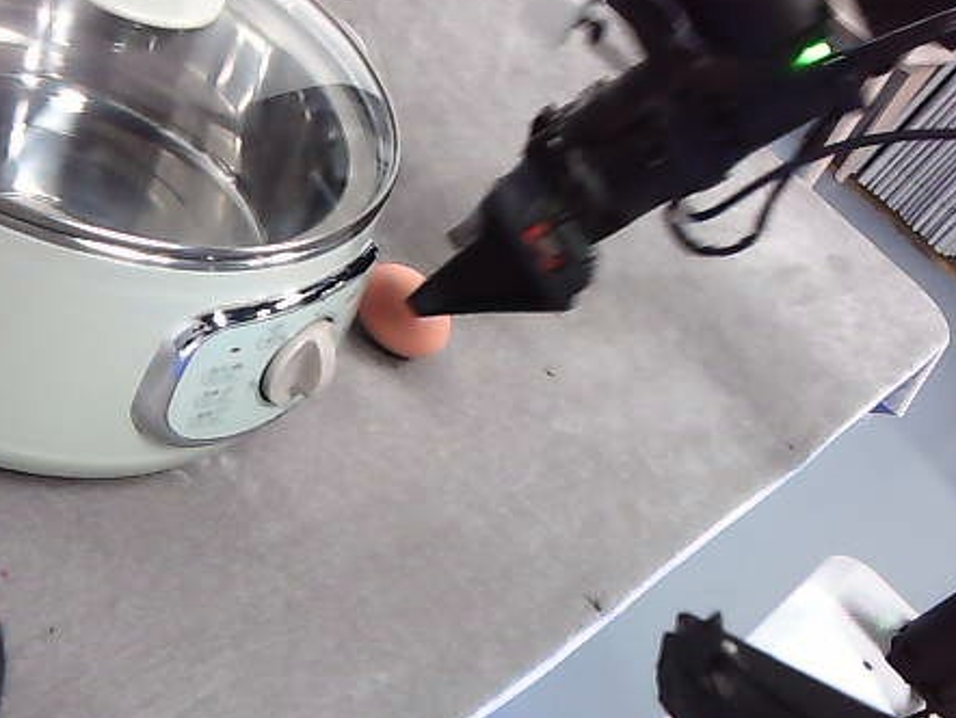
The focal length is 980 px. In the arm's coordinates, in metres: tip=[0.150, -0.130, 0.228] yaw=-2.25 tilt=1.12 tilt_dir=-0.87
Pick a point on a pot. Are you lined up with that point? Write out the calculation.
Pot: pixel (85, 269)
Where the gripper would land if lowered straight down: below the image
Gap right in the image ≈ -0.047 m
Gap up in the image ≈ 0.174 m
Image right, in the arm's axes = (cos(yaw), sin(yaw)) = (cos(-2.25), sin(-2.25)) = (-0.628, -0.778)
Image up, in the arm's axes = (-sin(yaw), cos(yaw)) = (0.778, -0.628)
Move = gap right × image right + gap up × image up = -0.047 × (-0.628, -0.778) + 0.174 × (0.778, -0.628) = (0.165, -0.073) m
Target = tip + move = (0.150, -0.130) + (0.165, -0.073) = (0.315, -0.203) m
Length of the move = √(0.165² + (-0.073)²) = 0.180 m
Lined up (within 0.02 m)? 0.180 ≥ 0.02, so no
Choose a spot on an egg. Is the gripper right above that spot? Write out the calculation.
Egg: pixel (405, 334)
Where the gripper would land if lowered straight down: below the image
Gap right in the image ≈ 0.118 m
Gap up in the image ≈ 0.328 m
Image right, in the arm's axes = (cos(yaw), sin(yaw)) = (cos(-2.25), sin(-2.25)) = (-0.628, -0.778)
Image up, in the arm's axes = (-sin(yaw), cos(yaw)) = (0.778, -0.628)
Move = gap right × image right + gap up × image up = 0.118 × (-0.628, -0.778) + 0.328 × (0.778, -0.628) = (0.181, -0.298) m
Target = tip + move = (0.150, -0.130) + (0.181, -0.298) = (0.331, -0.428) m
Length of the move = √(0.181² + (-0.298)²) = 0.349 m
Lined up (within 0.02 m)? 0.349 ≥ 0.02, so no
